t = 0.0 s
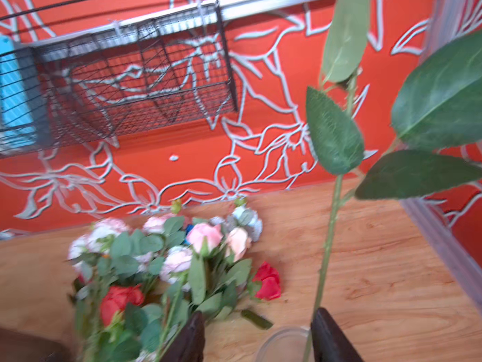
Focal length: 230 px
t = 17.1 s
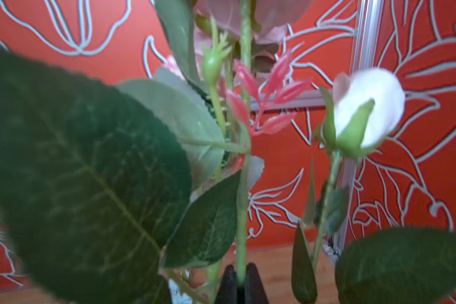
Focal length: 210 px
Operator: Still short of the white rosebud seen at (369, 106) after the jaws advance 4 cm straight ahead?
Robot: Yes.
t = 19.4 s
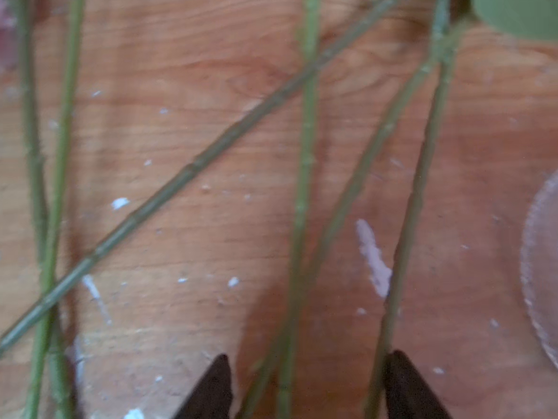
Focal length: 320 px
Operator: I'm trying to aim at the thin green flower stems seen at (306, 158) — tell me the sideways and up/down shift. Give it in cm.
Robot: Pointing the fingers straight at the thin green flower stems seen at (306, 158) calls for a shift of 0 cm left and 4 cm up.
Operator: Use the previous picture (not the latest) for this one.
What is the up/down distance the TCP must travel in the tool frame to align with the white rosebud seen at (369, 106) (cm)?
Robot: Relative to where the jaws point in the wrist view, the white rosebud seen at (369, 106) is 5 cm up.
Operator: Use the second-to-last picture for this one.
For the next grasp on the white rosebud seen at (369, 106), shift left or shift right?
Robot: Relative to my fingers, the white rosebud seen at (369, 106) is on my right.
